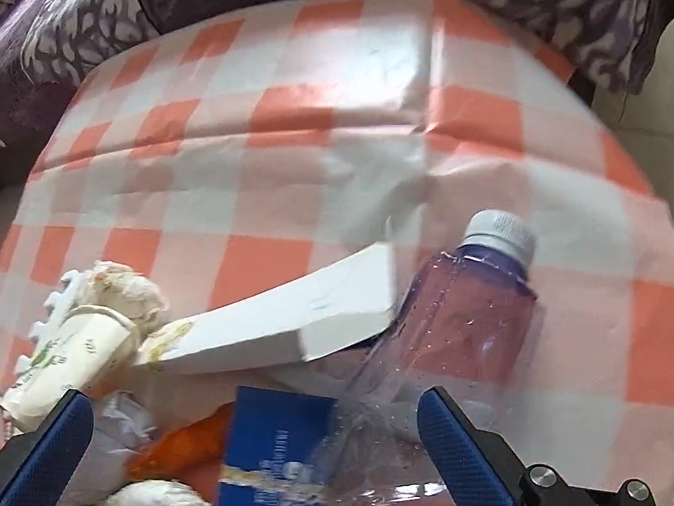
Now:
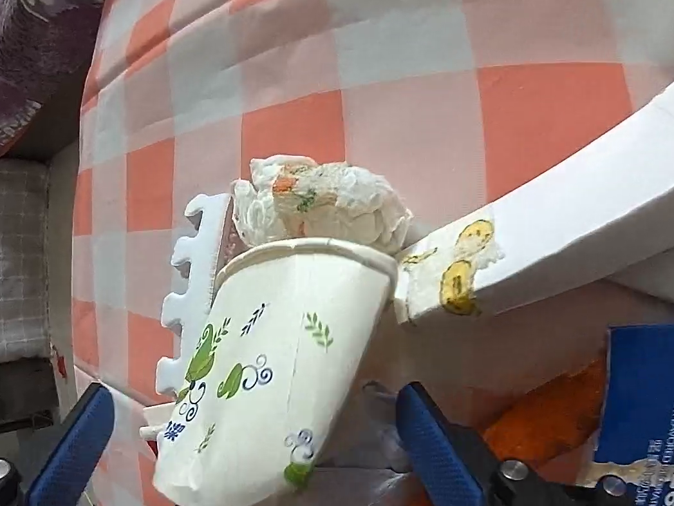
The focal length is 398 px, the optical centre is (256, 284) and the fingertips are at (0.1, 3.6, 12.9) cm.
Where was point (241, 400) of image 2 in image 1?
[49, 369]
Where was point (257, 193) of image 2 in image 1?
[91, 278]
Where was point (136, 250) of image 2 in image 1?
[30, 293]
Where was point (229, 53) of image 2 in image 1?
[118, 185]
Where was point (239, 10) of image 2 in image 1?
[132, 159]
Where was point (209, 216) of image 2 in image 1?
[73, 284]
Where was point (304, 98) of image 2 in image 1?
[143, 230]
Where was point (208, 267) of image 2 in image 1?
[63, 312]
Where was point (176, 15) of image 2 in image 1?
[103, 141]
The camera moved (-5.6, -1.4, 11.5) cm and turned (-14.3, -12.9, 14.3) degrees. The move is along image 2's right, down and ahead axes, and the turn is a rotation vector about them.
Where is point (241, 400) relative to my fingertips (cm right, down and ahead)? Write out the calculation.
Match in image 1: (49, 369)
Lens distortion: too large to triangulate
Depth by eye ≈ 9.6 cm
Right of the camera = (x - centre x) * depth / focal length = (241 - 256) * 9.6 / 398 = -0.4 cm
Down from the camera = (y - centre y) * depth / focal length = (400 - 284) * 9.6 / 398 = 2.8 cm
Offset = (right, down, depth) - fingertips = (-0.4, 2.8, 9.6) - (0.1, 3.6, 12.9) = (-0.5, -0.8, -3.3) cm
Would closing now pinch that exact spot? maybe
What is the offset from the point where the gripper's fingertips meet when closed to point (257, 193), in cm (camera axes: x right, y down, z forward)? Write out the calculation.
Match in image 1: (91, 278)
Lens distortion: too large to triangulate
Depth by eye ≈ 13.4 cm
Right of the camera = (x - centre x) * depth / focal length = (257 - 256) * 13.4 / 398 = 0.0 cm
Down from the camera = (y - centre y) * depth / focal length = (193 - 284) * 13.4 / 398 = -3.1 cm
Offset = (right, down, depth) - fingertips = (0.0, -3.1, 13.4) - (0.1, 3.6, 12.9) = (-0.1, -6.7, 0.5) cm
Would closing now pinch that exact spot? no
